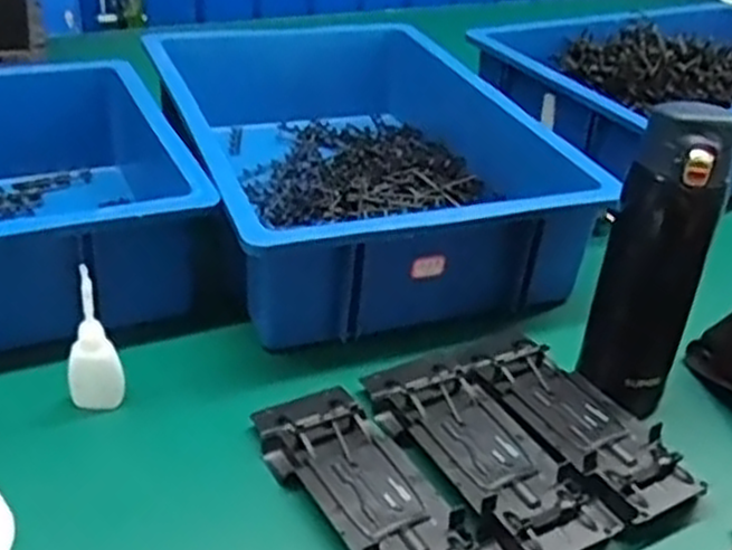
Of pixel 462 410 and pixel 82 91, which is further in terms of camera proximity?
pixel 82 91

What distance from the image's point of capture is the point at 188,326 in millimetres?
701

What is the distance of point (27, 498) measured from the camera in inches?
21.89

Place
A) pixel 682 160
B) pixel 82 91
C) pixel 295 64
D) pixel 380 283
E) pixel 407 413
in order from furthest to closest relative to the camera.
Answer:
pixel 295 64, pixel 82 91, pixel 380 283, pixel 407 413, pixel 682 160

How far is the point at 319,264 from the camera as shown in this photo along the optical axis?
60.2cm

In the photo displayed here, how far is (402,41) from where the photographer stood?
93.8 centimetres

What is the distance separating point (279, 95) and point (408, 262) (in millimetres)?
449

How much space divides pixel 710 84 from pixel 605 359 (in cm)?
51.7

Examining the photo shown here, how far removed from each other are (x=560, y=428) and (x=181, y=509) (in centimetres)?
26.0

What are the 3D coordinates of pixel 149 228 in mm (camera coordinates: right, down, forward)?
(-154, -33, 607)

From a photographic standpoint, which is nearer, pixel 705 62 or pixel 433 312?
pixel 433 312

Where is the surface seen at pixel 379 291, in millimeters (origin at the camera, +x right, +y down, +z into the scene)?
(10, 12, 650)

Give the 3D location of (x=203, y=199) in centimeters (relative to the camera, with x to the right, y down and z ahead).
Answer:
(-11.7, -5.5, 62.0)

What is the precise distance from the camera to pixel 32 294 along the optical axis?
1.899 ft

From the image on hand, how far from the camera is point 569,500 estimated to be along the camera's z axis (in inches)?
20.34

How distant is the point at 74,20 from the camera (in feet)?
6.980

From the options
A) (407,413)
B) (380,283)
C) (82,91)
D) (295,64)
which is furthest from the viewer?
(295,64)

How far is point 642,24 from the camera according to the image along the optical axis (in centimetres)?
105.6

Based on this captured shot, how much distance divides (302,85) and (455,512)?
64.5 cm

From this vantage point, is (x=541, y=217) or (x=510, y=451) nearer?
(x=510, y=451)

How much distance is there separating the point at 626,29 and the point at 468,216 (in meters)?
0.562

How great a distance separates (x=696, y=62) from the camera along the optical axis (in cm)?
101.0

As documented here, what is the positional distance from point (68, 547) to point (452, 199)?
1.415 feet
